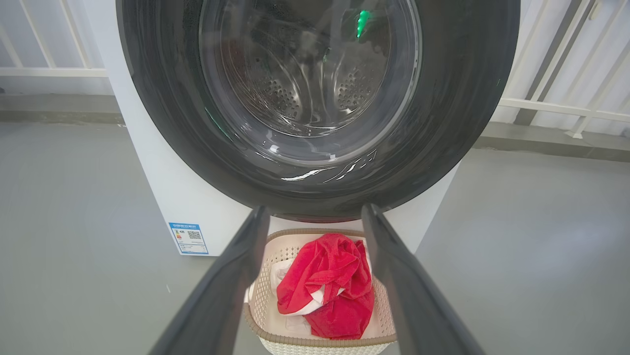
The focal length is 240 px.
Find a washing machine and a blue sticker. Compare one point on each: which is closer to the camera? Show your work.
Washing machine: pixel (307, 106), depth ≈ 43.4 cm
Blue sticker: pixel (187, 232), depth ≈ 58.8 cm
Compare the depths: 43.4 < 58.8
Closer to the camera: washing machine
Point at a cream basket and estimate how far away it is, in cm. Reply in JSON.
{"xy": [285, 242], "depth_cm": 55.6}
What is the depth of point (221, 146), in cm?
41.0
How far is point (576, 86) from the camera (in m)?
1.23
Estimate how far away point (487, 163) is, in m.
1.25
